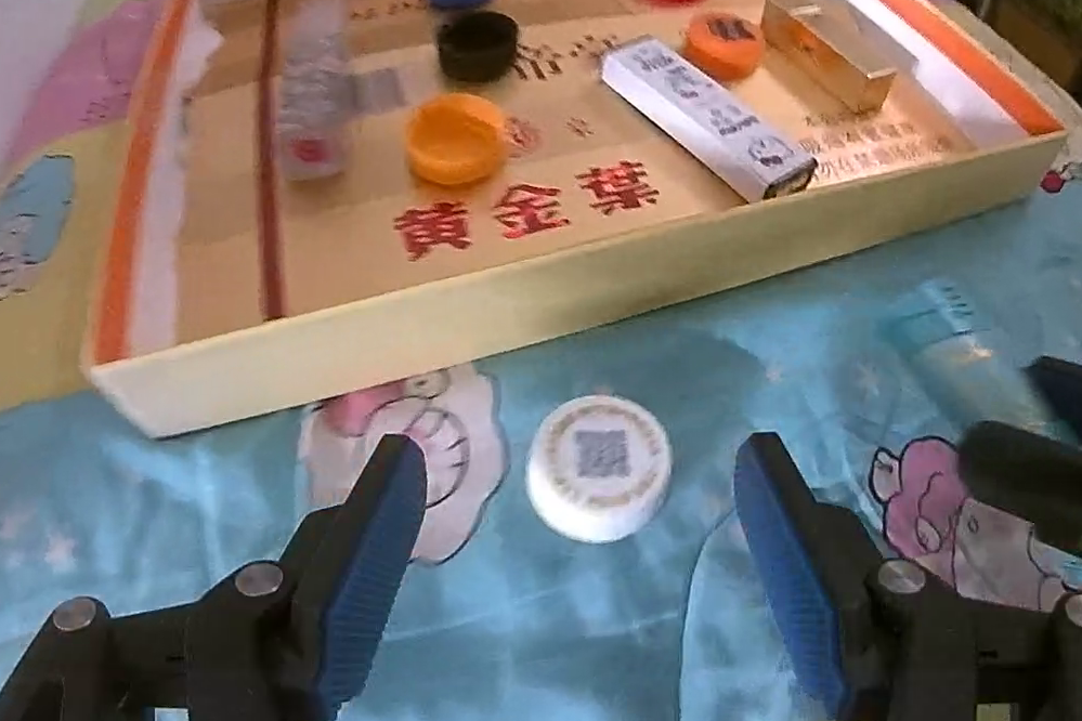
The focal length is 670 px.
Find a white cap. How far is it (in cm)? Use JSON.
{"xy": [599, 483], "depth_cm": 12.9}
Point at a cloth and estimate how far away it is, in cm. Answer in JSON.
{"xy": [594, 710], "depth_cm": 10.8}
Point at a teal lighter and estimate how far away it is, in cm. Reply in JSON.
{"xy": [946, 348], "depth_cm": 13.0}
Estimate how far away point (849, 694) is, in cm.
6.0
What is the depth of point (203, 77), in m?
0.23
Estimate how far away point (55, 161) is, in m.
0.20
